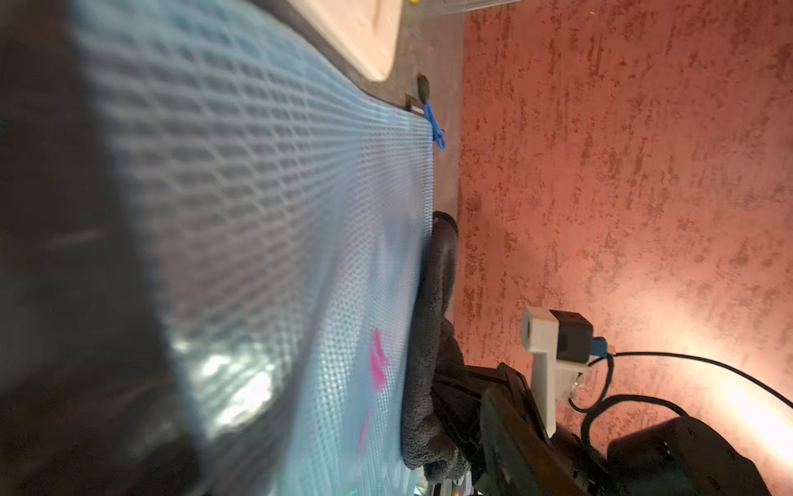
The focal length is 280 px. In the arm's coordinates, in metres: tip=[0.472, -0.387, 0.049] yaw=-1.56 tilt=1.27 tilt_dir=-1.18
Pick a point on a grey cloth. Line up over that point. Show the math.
Grey cloth: pixel (430, 450)
Going straight down, the gripper lands at: (317, 385)
Error right in the picture: about 0.127 m
Error up in the picture: about -0.123 m
Picture right, in the arm's axes = (cos(yaw), sin(yaw)) = (cos(-1.56), sin(-1.56)) = (0.011, -1.000)
Picture up, in the arm's axes = (-sin(yaw), cos(yaw)) = (1.000, 0.011)
Move = error right * picture right + error up * picture up = 0.127 * (0.011, -1.000) + (-0.123) * (1.000, 0.011) = (-0.122, -0.128) m
New position = tip + move = (0.472, -0.387) + (-0.122, -0.128) = (0.350, -0.515) m
Length of the move = sqrt((-0.122)^2 + (-0.128)^2) = 0.177 m
Already lined up (within 0.02 m)? 0.177 >= 0.02, so no
